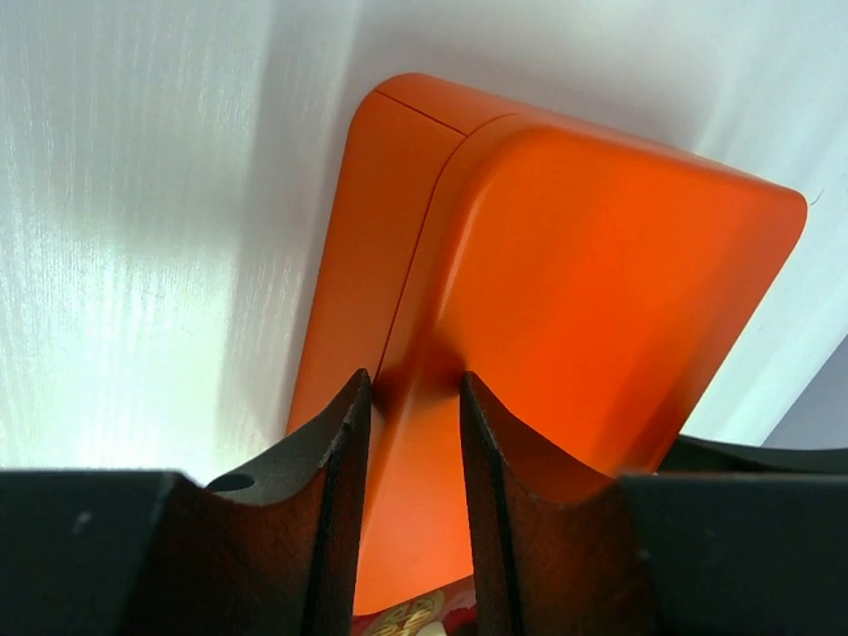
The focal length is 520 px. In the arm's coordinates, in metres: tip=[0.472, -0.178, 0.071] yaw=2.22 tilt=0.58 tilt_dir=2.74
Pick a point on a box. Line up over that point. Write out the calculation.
Box: pixel (583, 265)
Spot straight below the gripper: (413, 384)
Offset right in the picture ≈ 0.047 m
Offset up in the picture ≈ 0.031 m
Picture right, in the arm's axes = (cos(yaw), sin(yaw)) = (cos(2.22), sin(2.22)) = (-0.605, 0.797)
Picture up, in the arm's axes = (-sin(yaw), cos(yaw)) = (-0.797, -0.605)
Move = offset right × picture right + offset up × picture up = 0.047 × (-0.605, 0.797) + 0.031 × (-0.797, -0.605) = (-0.053, 0.019) m
Target = tip + move = (0.472, -0.178) + (-0.053, 0.019) = (0.419, -0.159) m
Distance to move = √((-0.053)² + 0.019²) = 0.056 m
Lined up before moving (within 0.02 m)? 0.056 ≥ 0.02, so no
